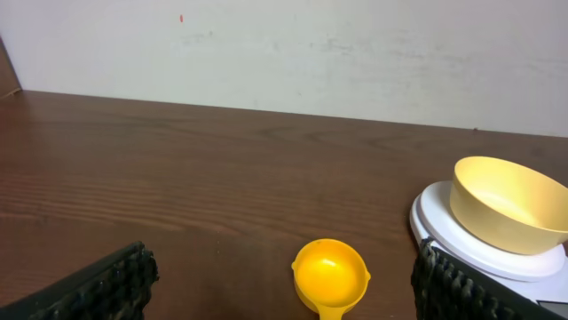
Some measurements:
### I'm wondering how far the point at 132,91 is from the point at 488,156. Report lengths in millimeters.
703

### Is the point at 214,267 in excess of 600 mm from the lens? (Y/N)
N

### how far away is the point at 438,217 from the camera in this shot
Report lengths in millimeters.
312

